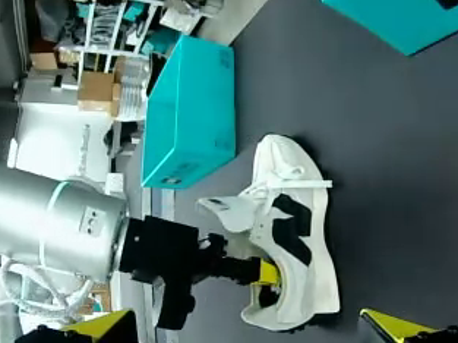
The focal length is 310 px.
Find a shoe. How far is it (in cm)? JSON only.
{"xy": [284, 201], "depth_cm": 40.1}
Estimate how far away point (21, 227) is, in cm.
24.8
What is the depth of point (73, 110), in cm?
434.3
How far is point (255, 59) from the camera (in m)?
0.616
